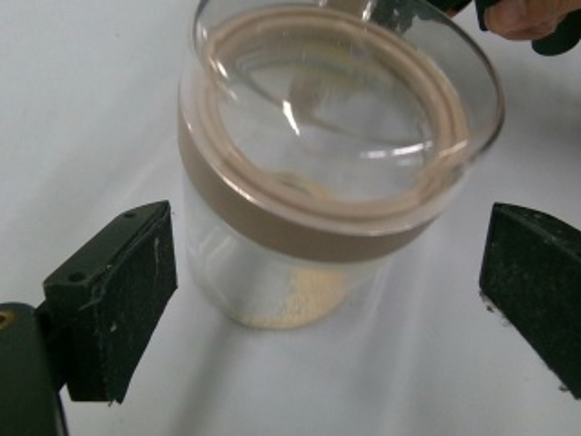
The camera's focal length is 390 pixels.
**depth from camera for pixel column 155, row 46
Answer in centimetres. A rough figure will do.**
23

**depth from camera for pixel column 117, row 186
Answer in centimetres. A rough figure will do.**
18

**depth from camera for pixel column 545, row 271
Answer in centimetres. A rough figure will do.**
8

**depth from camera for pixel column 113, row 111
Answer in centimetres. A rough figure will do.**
20

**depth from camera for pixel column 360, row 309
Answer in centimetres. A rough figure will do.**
18

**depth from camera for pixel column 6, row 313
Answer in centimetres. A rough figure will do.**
6

